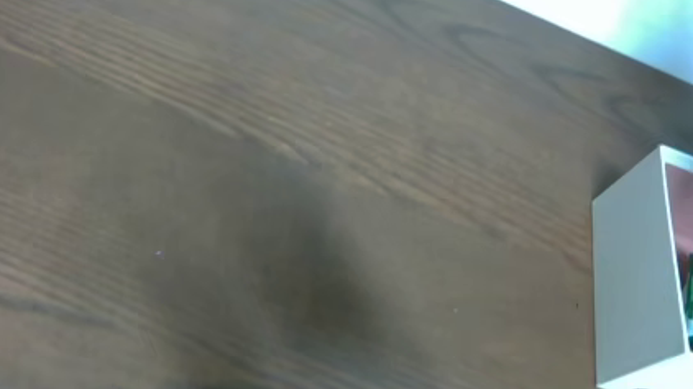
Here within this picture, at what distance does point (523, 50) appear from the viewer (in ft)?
2.017

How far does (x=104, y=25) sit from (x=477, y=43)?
1.232 ft

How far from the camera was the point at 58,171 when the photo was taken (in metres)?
0.388

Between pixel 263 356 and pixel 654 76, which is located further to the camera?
pixel 654 76

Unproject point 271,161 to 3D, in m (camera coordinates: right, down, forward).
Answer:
(-0.061, -0.026, 0.441)

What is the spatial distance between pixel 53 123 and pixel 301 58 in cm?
22.1

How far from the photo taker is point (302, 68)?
0.508 meters

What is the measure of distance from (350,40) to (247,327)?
314 millimetres

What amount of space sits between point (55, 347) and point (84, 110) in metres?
0.188

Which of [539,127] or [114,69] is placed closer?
[114,69]

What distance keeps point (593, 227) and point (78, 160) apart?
1.453 feet

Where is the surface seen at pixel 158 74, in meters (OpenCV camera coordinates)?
(-0.159, -0.100, 0.459)

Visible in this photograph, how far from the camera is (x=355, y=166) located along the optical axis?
46.2 cm

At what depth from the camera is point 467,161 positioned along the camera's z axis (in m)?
0.499

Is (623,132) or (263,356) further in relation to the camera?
(623,132)

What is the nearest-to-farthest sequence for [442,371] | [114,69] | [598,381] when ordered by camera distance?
[442,371], [598,381], [114,69]

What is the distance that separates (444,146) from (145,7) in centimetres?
30.0

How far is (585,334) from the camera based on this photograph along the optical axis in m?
0.433

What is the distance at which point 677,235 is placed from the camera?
50.6cm

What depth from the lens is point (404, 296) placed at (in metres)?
0.407

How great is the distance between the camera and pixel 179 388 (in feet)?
1.081

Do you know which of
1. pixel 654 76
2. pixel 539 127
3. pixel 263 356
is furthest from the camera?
pixel 654 76

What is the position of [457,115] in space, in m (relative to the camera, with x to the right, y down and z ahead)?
(0.109, -0.077, 0.529)
